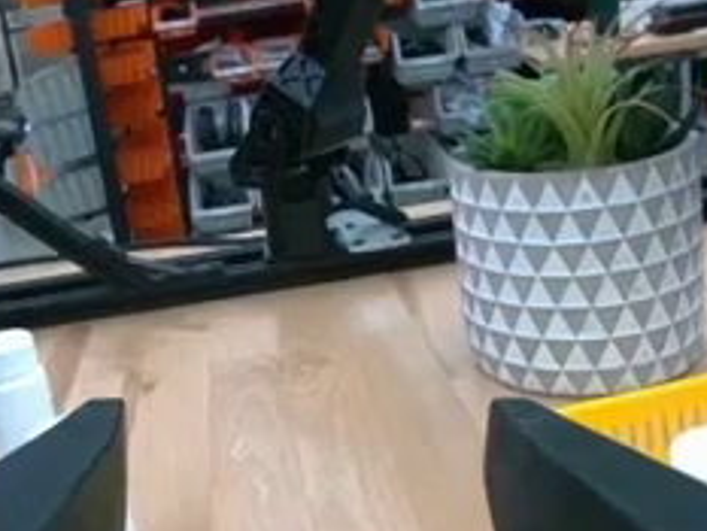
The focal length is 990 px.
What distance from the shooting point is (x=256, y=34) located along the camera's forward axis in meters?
2.411

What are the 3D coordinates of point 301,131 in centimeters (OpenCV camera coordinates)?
(-4.1, -10.0, 73.6)

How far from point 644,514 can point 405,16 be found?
2191 millimetres

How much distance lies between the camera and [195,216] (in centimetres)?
251.7

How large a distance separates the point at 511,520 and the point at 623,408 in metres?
0.338

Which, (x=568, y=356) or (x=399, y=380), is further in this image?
(x=399, y=380)

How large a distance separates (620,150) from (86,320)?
0.437m

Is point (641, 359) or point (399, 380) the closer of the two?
point (641, 359)

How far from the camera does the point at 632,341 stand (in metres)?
0.538

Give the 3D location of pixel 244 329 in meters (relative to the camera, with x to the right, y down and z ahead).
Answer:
(-0.082, 0.046, 0.708)

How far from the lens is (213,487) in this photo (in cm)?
49.5

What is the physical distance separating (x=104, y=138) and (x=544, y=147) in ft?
7.037

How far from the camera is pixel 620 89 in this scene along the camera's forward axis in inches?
20.86

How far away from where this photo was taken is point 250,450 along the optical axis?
527 millimetres

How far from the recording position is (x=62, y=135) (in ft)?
8.599

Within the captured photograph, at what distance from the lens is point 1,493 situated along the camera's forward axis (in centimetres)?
7.5

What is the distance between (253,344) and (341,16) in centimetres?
23.8

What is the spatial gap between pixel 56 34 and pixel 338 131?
76.37 inches

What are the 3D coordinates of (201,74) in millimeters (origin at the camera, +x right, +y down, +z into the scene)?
(-393, -486, 2465)

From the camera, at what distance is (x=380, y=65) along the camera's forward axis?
7.191ft
